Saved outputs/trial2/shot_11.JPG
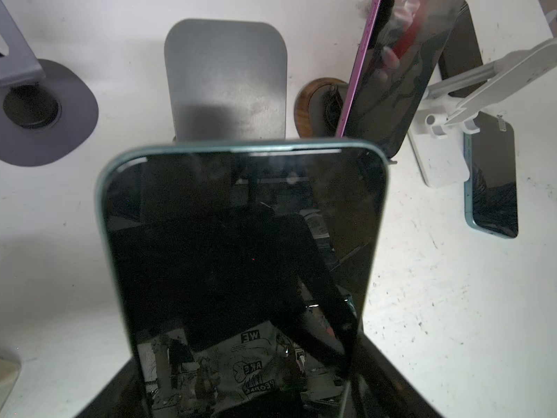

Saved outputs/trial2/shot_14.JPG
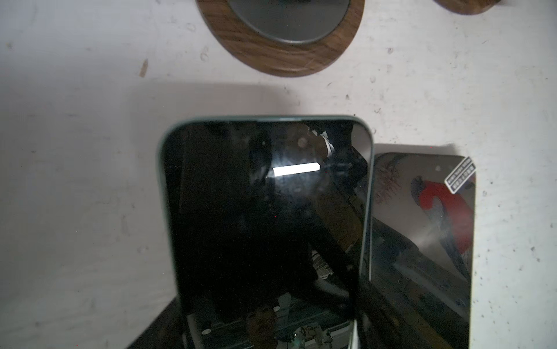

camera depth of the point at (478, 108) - 135 millimetres.
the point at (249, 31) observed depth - 96 millimetres.
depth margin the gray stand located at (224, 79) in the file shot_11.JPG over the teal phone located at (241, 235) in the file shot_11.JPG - 64 millimetres.
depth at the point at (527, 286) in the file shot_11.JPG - 309 millimetres.
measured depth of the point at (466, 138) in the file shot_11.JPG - 318 millimetres.
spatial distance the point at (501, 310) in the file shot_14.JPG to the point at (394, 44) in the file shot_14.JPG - 186 millimetres.
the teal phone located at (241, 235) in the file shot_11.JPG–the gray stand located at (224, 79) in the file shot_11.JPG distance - 97 millimetres.
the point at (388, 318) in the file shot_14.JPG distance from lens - 67 millimetres.
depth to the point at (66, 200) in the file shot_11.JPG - 163 millimetres.
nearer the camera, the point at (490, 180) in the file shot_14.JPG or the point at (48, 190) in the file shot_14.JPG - The point at (48, 190) in the file shot_14.JPG.
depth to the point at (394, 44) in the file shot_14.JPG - 121 millimetres.
